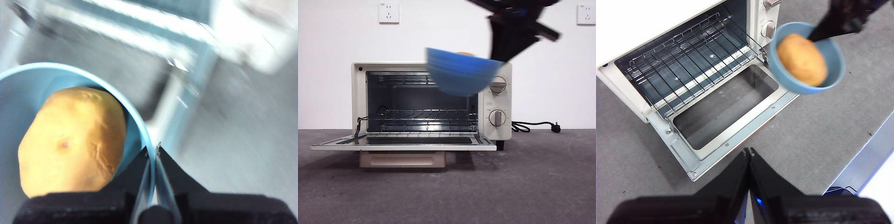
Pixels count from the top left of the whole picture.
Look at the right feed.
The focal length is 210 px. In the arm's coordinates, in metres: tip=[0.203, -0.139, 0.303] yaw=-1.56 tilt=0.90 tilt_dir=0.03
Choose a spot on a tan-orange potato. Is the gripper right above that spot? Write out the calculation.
Tan-orange potato: pixel (801, 59)
Going straight down, the gripper lands at: (753, 214)
Error right in the image ≈ 0.076 m
Error up in the image ≈ 0.191 m
Image right, in the arm's axes = (cos(yaw), sin(yaw)) = (cos(-1.56), sin(-1.56)) = (0.011, -1.000)
Image up, in the arm's axes = (-sin(yaw), cos(yaw)) = (1.000, 0.011)
Move = error right × image right + error up × image up = 0.076 × (0.011, -1.000) + 0.191 × (1.000, 0.011) = (0.192, -0.074) m
New position = tip + move = (0.203, -0.139) + (0.192, -0.074) = (0.395, -0.213) m
Distance to move = √(0.192² + (-0.074)²) = 0.206 m
Lined up (within 0.02 m)? 0.206 ≥ 0.02, so no
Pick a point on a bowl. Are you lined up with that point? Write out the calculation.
Bowl: pixel (831, 55)
Going straight down, the gripper lands at: (753, 214)
Error right in the image ≈ 0.136 m
Error up in the image ≈ 0.225 m
Image right, in the arm's axes = (cos(yaw), sin(yaw)) = (cos(-1.56), sin(-1.56)) = (0.011, -1.000)
Image up, in the arm's axes = (-sin(yaw), cos(yaw)) = (1.000, 0.011)
Move = error right × image right + error up × image up = 0.136 × (0.011, -1.000) + 0.225 × (1.000, 0.011) = (0.226, -0.134) m
New position = tip + move = (0.203, -0.139) + (0.226, -0.134) = (0.429, -0.273) m
Distance to move = √(0.226² + (-0.134)²) = 0.263 m
Lined up (within 0.02 m)? 0.263 ≥ 0.02, so no
